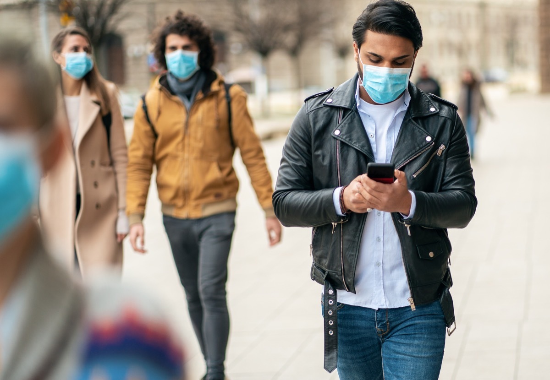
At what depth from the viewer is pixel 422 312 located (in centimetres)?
279

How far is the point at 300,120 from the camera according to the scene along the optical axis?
9.55ft

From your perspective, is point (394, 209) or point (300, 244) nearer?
point (394, 209)

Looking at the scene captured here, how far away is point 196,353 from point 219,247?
1173 millimetres

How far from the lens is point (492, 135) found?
21953mm

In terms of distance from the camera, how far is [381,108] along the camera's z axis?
2.88 m

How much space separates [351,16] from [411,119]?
50059 millimetres

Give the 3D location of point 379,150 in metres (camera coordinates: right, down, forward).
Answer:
(0.36, -0.14, 2.83)

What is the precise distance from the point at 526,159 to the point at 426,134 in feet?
46.3

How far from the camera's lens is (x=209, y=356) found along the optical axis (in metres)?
4.56

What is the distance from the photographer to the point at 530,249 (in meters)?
8.00

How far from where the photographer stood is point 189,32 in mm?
4734

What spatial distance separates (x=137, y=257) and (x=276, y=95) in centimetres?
4494

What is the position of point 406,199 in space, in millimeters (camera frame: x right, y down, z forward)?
(417, 30, 2582)

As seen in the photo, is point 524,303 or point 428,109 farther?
point 524,303

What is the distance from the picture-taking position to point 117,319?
1021mm

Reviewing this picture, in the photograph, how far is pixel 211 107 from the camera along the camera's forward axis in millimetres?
4609

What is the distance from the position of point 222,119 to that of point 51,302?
12.0 feet

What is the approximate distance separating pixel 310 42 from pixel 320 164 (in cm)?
5011

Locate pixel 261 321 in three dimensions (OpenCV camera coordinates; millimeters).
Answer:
(-101, 981, 6090)

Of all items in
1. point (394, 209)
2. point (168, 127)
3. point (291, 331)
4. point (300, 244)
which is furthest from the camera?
point (300, 244)

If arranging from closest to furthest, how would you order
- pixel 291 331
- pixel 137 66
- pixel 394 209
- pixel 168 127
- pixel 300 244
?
1. pixel 394 209
2. pixel 168 127
3. pixel 291 331
4. pixel 300 244
5. pixel 137 66

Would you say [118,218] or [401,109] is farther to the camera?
[118,218]
